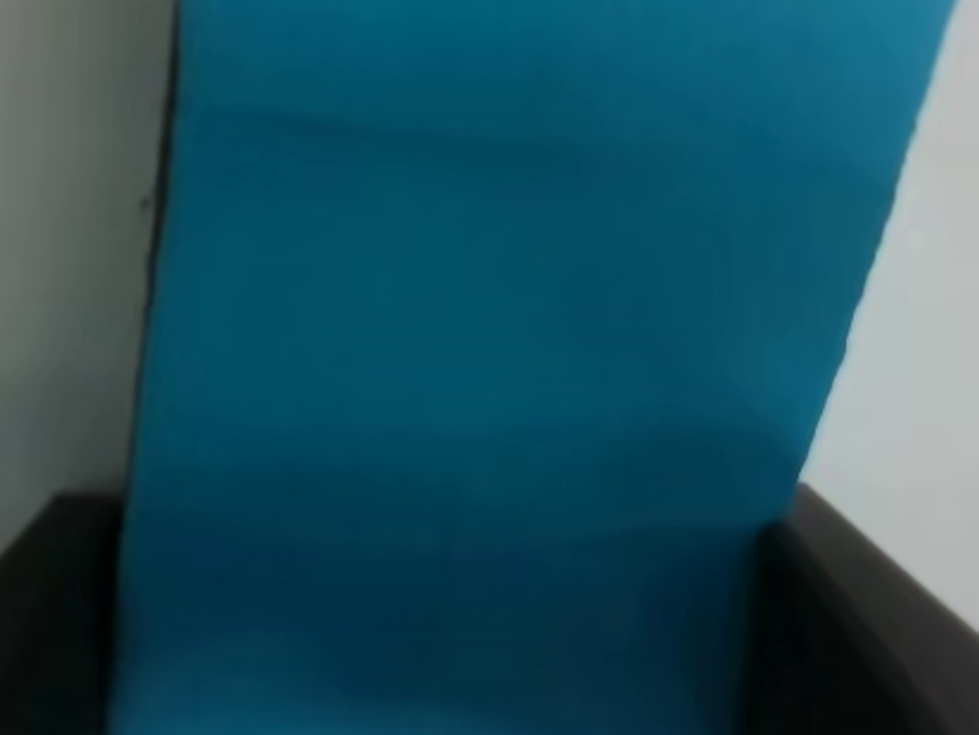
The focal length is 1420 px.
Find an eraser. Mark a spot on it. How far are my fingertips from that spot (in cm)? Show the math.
Where the fingertips would meet: at (427, 643), depth ~ 12.0 cm
Eraser: at (567, 224), depth ~ 10.6 cm
Forward = object depth - fingertip depth = 10.6 - 12.0 = -1.4 cm
Right of the fingertips ~ 1.0 cm
Down from the fingertips ~ -3.5 cm
Distance = sqrt(forward**2 + right**2 + down**2) = sqrt((-1.4)**2 + 1.0**2 + (-3.5)**2) = 3.9 cm
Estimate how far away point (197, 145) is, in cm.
10.2
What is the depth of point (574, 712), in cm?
11.7
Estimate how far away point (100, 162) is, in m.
0.108
